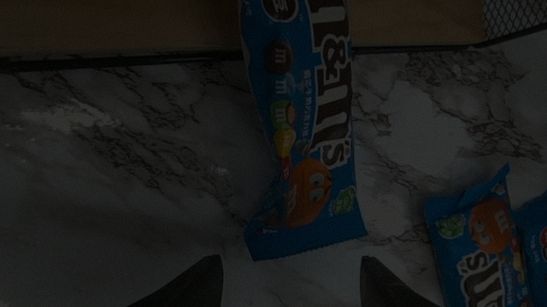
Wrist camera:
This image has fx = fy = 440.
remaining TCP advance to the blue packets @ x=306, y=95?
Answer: The blue packets @ x=306, y=95: 56 millimeters.
